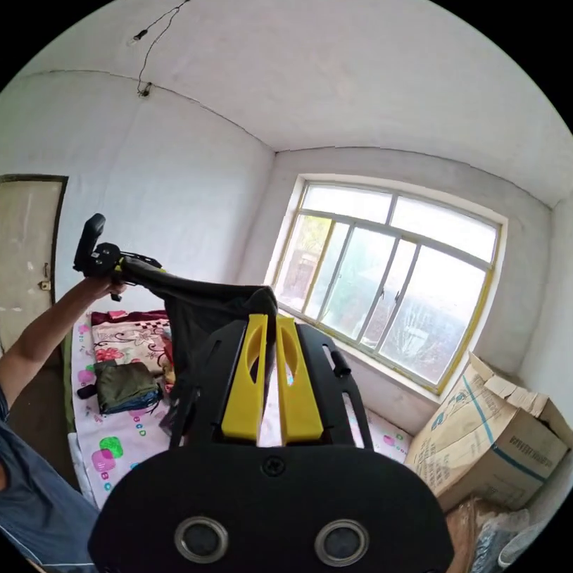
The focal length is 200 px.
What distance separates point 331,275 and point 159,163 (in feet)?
8.281

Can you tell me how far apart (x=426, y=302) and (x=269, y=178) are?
287.5 centimetres

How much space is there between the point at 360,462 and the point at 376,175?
2.618m

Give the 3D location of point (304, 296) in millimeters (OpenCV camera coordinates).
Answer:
(258, 143, 2840)

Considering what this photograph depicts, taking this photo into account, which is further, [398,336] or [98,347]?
[398,336]

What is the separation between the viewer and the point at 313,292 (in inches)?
108.14

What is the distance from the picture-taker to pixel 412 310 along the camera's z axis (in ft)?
6.414

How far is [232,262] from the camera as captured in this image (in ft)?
10.179

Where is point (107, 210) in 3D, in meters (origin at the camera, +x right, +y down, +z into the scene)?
(-1.835, -0.871, 1.470)

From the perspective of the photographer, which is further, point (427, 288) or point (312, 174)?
point (312, 174)

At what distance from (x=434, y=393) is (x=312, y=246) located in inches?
95.68

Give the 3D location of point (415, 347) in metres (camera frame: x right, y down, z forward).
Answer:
(1.464, 0.631, 1.891)

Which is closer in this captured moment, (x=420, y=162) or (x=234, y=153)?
(x=420, y=162)

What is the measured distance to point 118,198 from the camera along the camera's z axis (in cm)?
152.7

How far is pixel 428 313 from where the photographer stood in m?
1.841

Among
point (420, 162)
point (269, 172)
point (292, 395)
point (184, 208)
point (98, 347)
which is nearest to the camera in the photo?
point (292, 395)

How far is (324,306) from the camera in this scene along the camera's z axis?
8.562ft

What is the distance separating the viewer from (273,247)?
2.920m

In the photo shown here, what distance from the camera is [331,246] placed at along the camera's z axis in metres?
2.609

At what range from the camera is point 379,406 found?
6.042 ft

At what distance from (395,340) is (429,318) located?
1.531 ft

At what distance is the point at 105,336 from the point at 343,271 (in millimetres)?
2770

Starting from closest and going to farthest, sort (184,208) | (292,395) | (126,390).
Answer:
(292,395), (126,390), (184,208)
